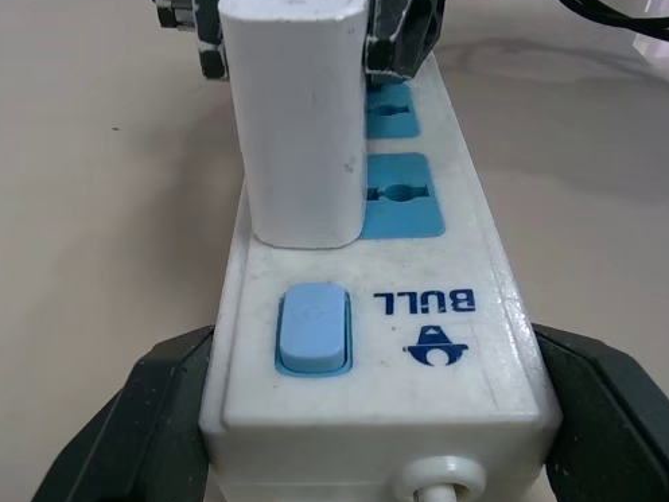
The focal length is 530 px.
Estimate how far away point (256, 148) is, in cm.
9.1
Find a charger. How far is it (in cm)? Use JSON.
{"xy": [294, 106], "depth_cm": 8.4}
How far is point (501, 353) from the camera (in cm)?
8.8
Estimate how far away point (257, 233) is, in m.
0.11
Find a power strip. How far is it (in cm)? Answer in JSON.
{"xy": [377, 343], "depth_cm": 9.1}
